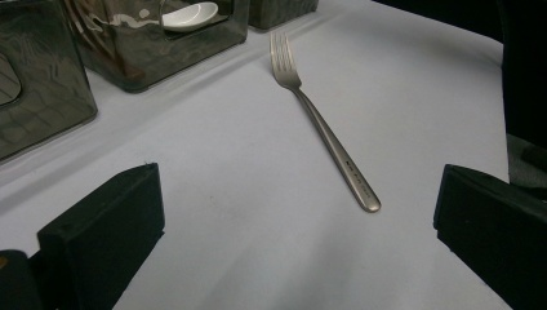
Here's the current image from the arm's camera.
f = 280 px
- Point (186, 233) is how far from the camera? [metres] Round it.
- 0.14 metres from the camera.
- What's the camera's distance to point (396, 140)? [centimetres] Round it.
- Point (396, 140) sits about 23 centimetres away.
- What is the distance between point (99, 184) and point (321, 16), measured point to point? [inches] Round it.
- Looks like 14 inches.
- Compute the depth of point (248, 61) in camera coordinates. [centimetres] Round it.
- Estimated at 28 centimetres.
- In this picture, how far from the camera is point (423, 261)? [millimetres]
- I'd estimate 154 millimetres.
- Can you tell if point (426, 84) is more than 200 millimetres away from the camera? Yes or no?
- yes
